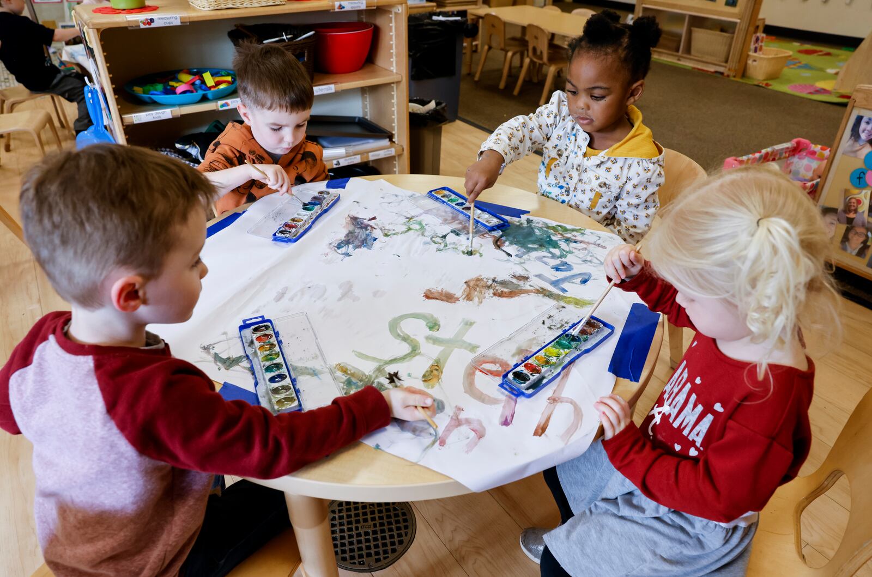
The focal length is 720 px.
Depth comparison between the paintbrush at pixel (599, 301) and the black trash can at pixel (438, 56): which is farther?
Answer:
The black trash can.
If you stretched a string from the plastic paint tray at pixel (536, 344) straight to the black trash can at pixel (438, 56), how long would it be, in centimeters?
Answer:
219.6 centimeters.
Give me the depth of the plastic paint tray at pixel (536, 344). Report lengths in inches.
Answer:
37.7 inches.
